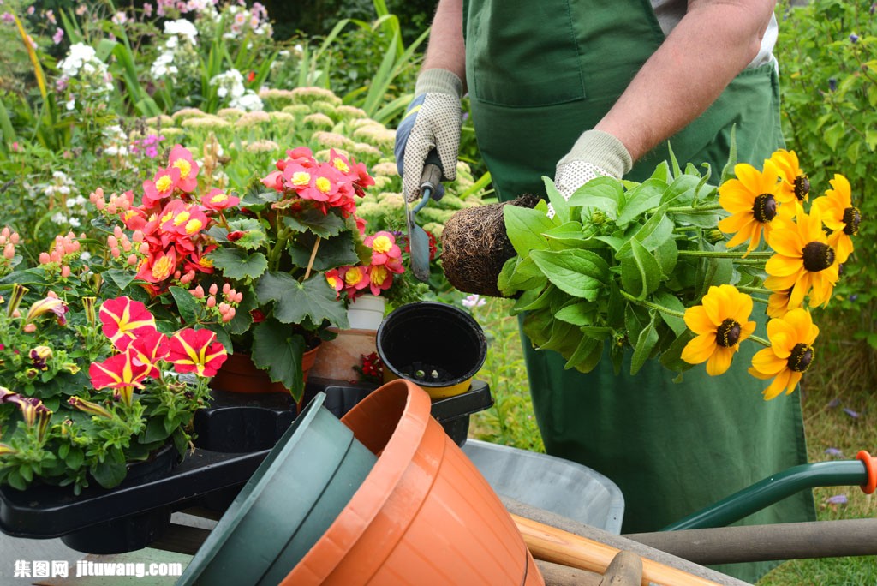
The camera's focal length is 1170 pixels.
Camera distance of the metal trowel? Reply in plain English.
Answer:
The depth of the metal trowel is 1.47 metres.
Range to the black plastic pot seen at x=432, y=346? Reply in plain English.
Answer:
Along the camera's viewing axis, the black plastic pot seen at x=432, y=346 is 1.45 metres out.
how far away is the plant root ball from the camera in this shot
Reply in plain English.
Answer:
In this image, the depth of the plant root ball is roughly 1.30 metres.
